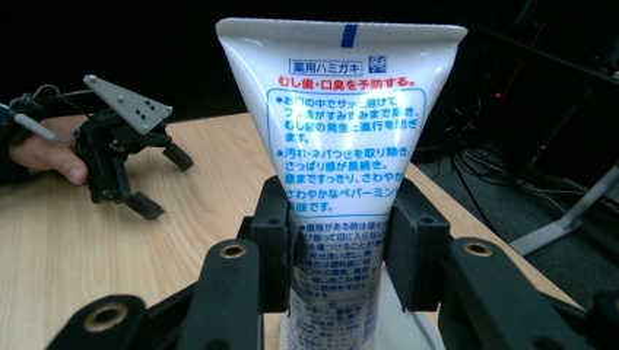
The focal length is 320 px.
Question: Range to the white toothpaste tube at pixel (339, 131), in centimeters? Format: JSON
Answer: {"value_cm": 7.8}

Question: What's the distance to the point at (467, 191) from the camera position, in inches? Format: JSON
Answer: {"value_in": 61.5}

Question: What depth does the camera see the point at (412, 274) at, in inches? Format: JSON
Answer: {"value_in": 3.0}

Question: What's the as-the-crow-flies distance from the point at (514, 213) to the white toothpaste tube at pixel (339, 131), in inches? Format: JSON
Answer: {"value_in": 68.3}

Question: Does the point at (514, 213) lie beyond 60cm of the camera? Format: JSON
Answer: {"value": true}

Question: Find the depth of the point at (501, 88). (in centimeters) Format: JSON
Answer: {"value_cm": 174.1}

